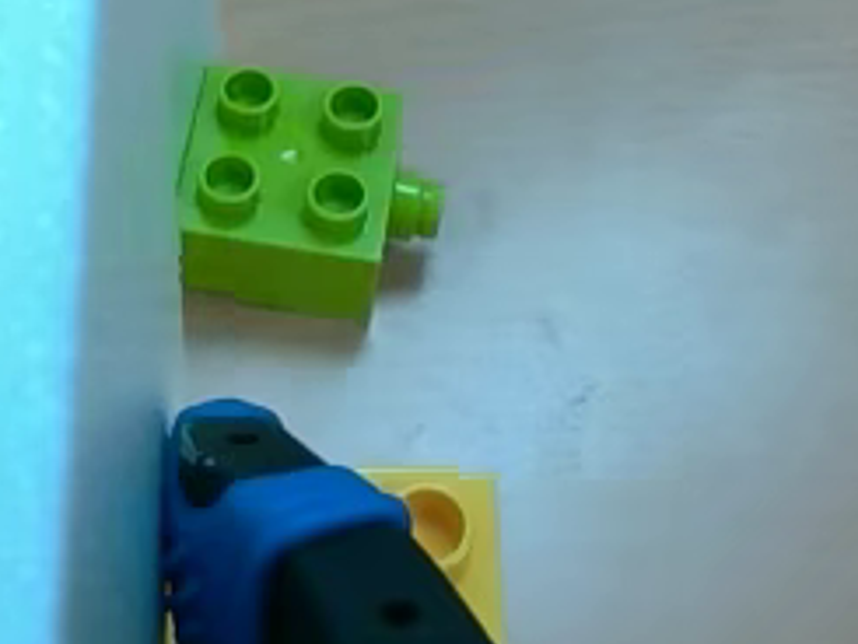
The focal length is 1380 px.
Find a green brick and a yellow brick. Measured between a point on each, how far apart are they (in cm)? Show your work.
Green brick: pixel (299, 187), depth: about 21.2 cm
Yellow brick: pixel (464, 530), depth: about 17.4 cm
Gap across the image: about 5.3 cm
Depth gap = 21.2 - 17.4 = 3.8 cm
Total distance = sqrt(gap across the image^2 + depth gap^2) = sqrt(5.3^2 + 3.8^2) = 6.5 cm
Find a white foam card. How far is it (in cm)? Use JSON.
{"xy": [54, 110], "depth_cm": 8.2}
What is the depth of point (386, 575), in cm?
9.6
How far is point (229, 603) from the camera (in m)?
0.11
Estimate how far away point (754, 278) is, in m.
0.23
